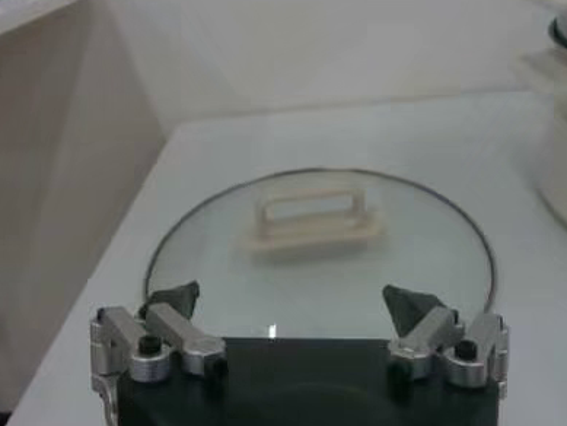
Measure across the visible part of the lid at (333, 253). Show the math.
Physical size ≈ 28.0 cm
Endpoints: (155, 253), (490, 253)
Apparent size = 490 - 155 = 335 px
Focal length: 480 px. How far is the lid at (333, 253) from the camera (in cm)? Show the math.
Distance = focal length * physical size / apparent size = 480 * 28.0 / 335 = 40.1 cm
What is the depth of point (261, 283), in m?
0.380
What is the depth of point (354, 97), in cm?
66.2
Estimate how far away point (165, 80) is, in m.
0.667
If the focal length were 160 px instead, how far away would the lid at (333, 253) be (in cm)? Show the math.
Distance = focal length * physical size / apparent size = 160 * 28.0 / 335 = 13.4 cm
